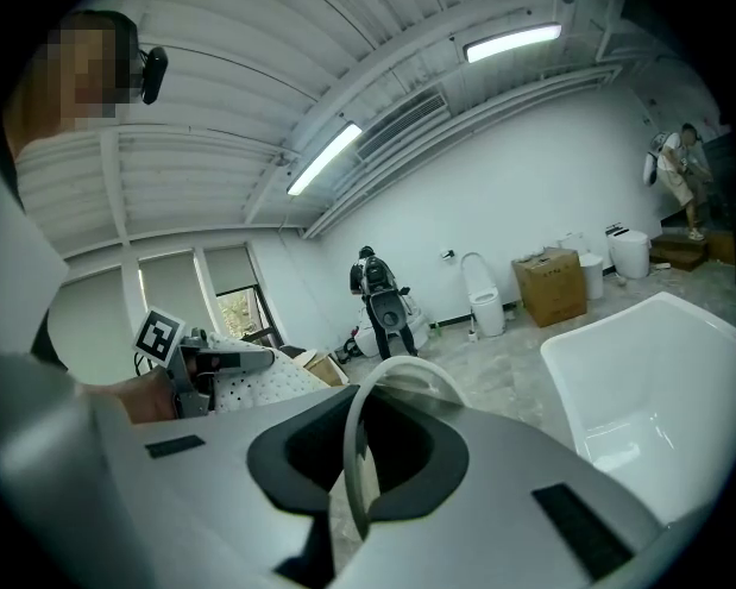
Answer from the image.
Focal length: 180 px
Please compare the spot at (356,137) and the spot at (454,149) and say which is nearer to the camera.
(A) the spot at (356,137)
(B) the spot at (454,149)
(A)
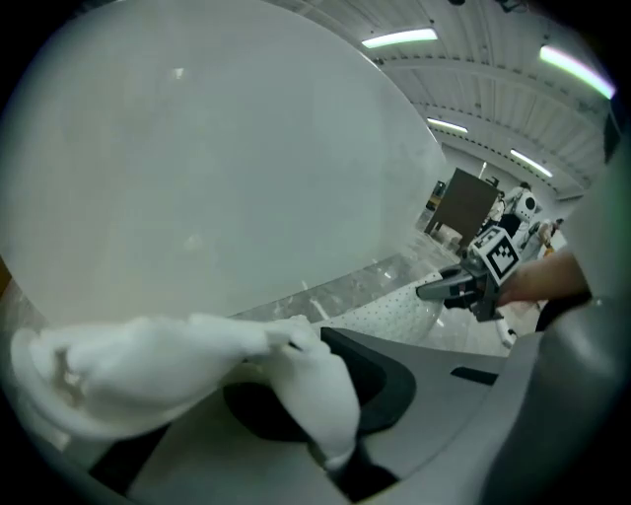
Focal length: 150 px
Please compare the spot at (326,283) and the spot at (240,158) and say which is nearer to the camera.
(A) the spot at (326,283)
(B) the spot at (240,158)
(B)
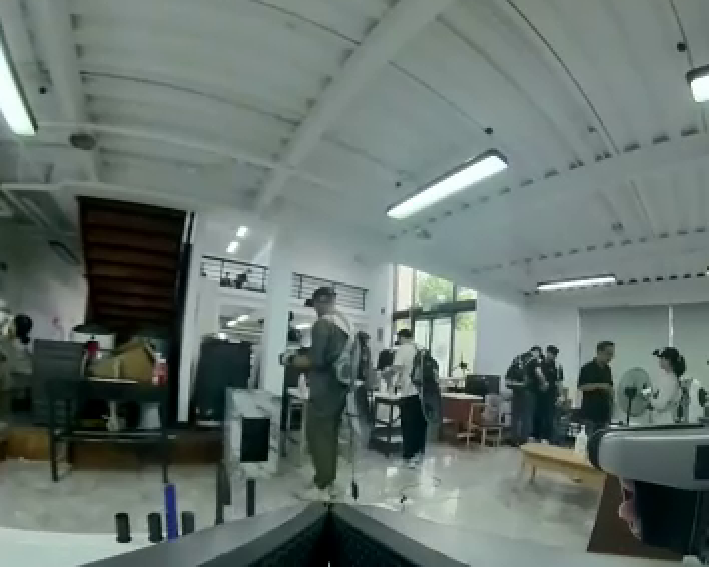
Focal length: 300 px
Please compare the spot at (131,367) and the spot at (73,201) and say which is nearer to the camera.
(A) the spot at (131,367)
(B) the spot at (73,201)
(A)
